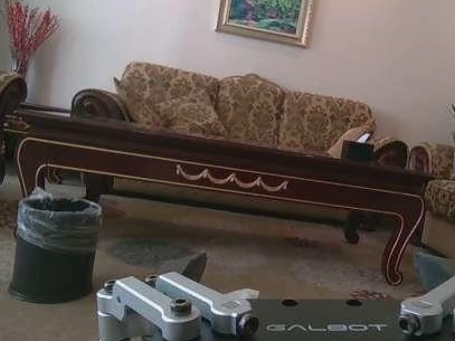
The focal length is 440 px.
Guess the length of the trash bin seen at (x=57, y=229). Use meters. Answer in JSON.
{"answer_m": 0.33}
